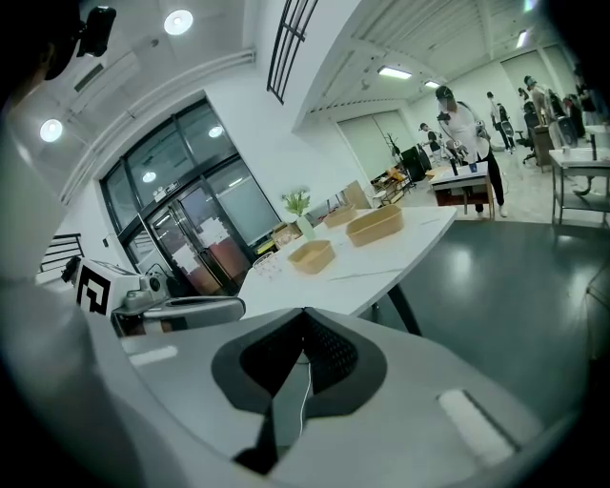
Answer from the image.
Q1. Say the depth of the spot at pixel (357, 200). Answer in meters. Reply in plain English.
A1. Measured from the camera, the spot at pixel (357, 200) is 3.19 meters away.

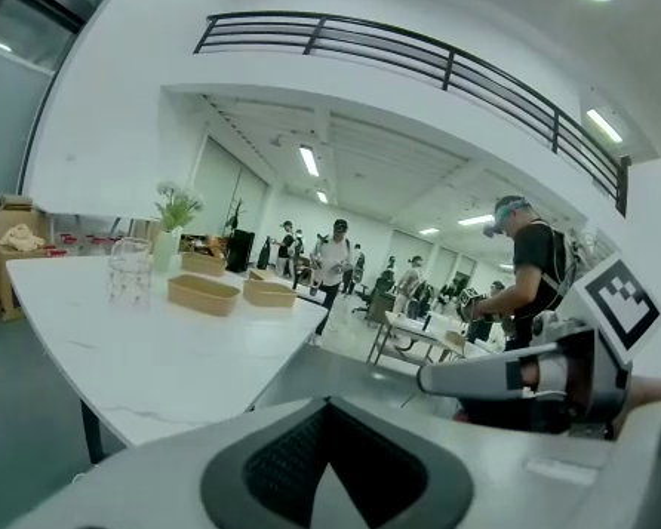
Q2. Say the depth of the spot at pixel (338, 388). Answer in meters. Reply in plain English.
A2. Measured from the camera, the spot at pixel (338, 388) is 1.51 meters away.

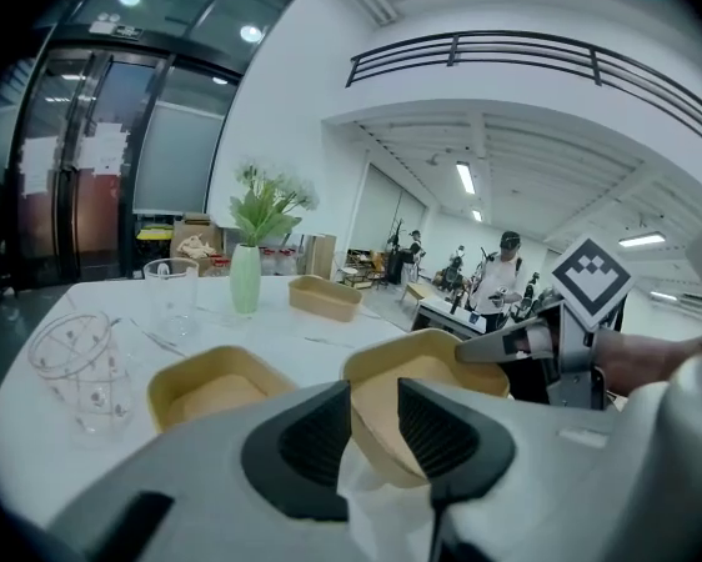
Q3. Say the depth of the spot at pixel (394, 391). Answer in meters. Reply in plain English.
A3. Measured from the camera, the spot at pixel (394, 391) is 0.17 meters away.

